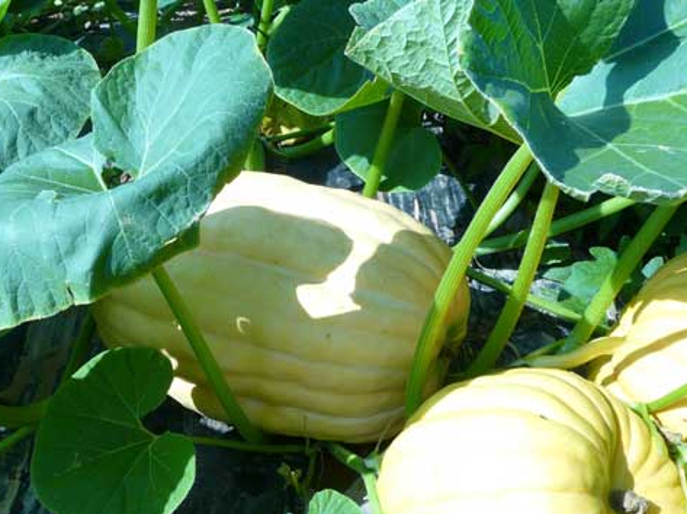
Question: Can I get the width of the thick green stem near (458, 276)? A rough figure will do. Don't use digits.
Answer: two centimetres

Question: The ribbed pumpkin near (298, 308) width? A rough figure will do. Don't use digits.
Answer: twenty-three centimetres

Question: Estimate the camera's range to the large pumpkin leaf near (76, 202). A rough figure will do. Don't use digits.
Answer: one hundred twelve centimetres

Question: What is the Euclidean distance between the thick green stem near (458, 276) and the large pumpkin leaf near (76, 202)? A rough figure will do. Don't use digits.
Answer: thirty-four centimetres

